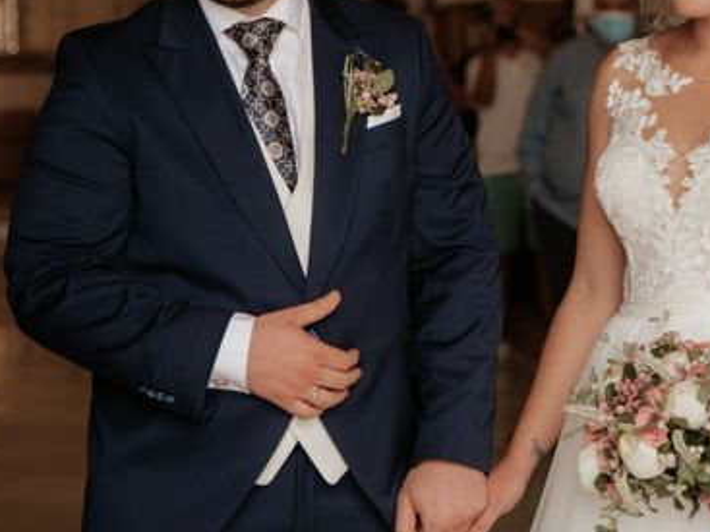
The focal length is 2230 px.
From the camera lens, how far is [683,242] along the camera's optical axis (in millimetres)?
3553

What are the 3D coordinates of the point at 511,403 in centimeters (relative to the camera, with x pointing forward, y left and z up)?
(951, -67, -58)

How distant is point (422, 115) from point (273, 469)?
0.56 m

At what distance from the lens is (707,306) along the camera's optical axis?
11.7 feet

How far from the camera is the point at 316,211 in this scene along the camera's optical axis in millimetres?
3081

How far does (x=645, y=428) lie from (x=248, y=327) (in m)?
0.58

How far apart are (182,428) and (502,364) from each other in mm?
7656

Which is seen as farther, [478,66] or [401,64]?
[478,66]

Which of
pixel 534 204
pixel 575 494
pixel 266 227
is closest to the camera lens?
pixel 266 227

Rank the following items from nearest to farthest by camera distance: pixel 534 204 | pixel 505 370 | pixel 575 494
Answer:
1. pixel 575 494
2. pixel 534 204
3. pixel 505 370

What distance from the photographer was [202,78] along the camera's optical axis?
312 cm

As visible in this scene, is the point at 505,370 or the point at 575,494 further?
the point at 505,370

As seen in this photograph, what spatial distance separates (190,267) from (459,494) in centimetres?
49

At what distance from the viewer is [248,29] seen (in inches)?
124

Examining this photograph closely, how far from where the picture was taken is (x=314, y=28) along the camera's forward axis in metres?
3.18

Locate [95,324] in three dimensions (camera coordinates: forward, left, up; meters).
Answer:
(2.96, 0.34, -0.08)

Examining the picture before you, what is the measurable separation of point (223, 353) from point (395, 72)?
50 centimetres

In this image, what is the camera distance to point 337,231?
308cm

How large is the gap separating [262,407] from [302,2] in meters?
0.59

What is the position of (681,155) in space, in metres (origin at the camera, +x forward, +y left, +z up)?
(3.57, -0.52, 0.18)

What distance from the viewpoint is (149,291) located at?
3.00 m

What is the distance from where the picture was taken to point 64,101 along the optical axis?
309 cm
